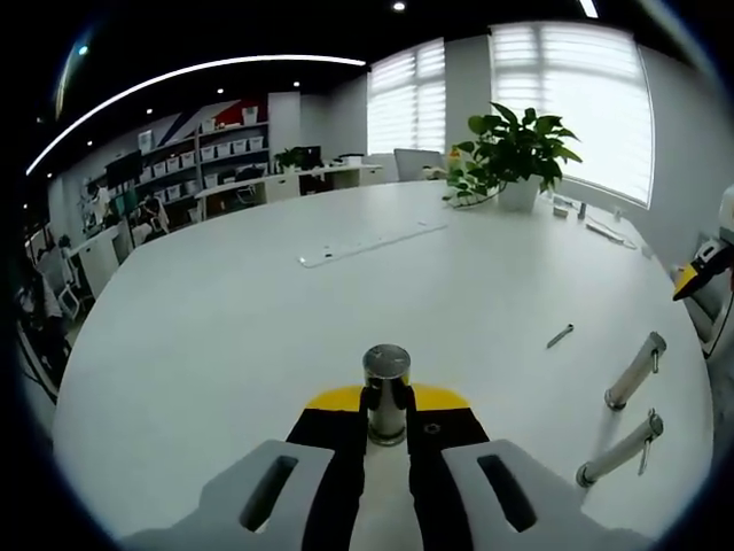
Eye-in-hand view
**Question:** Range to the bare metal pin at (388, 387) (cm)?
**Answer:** 10 cm from the camera.

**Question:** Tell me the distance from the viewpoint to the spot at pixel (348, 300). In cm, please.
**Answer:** 25 cm, roughly.

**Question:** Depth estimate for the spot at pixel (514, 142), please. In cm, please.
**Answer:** It's 57 cm away.

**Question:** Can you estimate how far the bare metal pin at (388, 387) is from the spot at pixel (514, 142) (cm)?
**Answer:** I'd say 77 cm.

